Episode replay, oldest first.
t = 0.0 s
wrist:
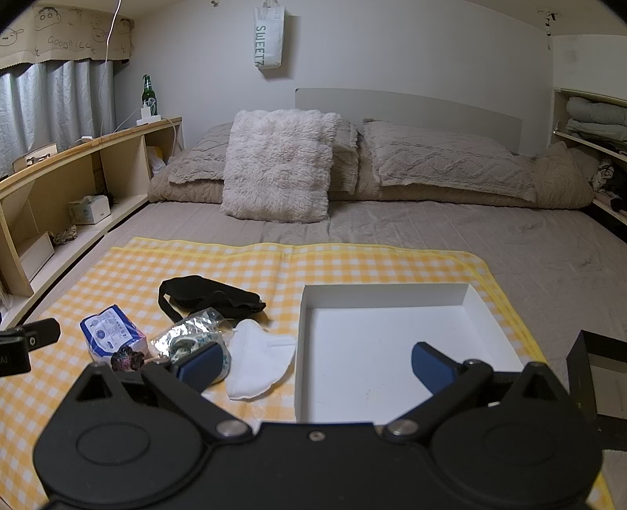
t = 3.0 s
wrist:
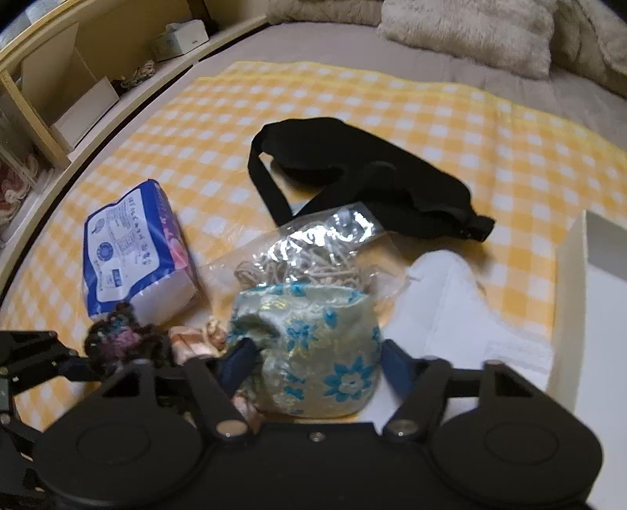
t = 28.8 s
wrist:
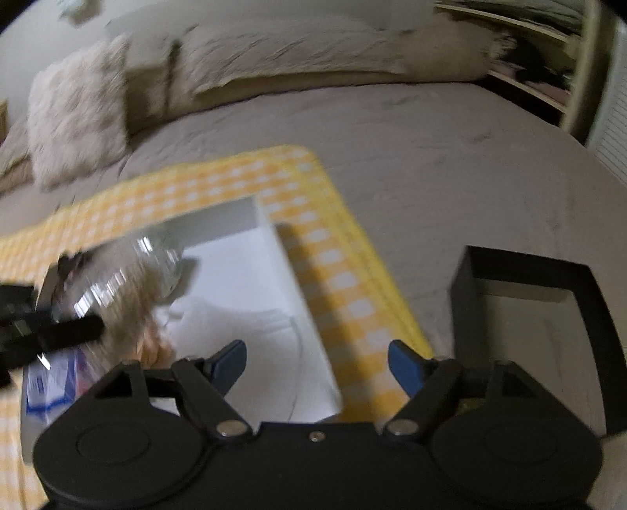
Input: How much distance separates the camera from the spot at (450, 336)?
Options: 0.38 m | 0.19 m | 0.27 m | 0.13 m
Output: 0.27 m
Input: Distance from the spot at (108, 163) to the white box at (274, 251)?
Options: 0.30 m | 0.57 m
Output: 0.57 m
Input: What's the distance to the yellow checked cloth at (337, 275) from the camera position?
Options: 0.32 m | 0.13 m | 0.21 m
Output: 0.32 m
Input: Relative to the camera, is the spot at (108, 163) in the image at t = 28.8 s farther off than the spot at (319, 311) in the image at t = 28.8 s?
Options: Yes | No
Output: Yes
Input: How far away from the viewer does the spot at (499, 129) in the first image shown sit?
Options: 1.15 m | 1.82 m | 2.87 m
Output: 1.15 m
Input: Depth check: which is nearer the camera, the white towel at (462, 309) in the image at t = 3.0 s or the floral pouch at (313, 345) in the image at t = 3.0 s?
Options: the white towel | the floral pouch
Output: the floral pouch
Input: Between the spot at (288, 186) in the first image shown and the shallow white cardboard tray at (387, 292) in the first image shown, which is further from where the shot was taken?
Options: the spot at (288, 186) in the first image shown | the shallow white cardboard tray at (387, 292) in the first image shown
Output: the spot at (288, 186) in the first image shown
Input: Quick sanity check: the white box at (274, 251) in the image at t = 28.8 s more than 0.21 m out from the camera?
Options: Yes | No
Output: Yes
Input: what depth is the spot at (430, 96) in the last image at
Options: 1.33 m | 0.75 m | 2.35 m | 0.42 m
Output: 0.75 m
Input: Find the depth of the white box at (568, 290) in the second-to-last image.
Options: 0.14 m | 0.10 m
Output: 0.14 m
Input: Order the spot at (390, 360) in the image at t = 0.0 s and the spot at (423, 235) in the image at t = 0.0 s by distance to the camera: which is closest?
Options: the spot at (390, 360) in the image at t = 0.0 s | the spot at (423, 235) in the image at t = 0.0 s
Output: the spot at (390, 360) in the image at t = 0.0 s
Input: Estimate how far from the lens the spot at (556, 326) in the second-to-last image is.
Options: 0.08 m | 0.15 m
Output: 0.15 m
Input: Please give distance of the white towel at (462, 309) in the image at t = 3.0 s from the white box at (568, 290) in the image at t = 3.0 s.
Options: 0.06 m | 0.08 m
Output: 0.08 m
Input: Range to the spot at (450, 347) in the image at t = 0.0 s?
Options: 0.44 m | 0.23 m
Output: 0.44 m
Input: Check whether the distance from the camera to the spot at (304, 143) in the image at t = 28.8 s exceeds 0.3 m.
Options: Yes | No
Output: Yes
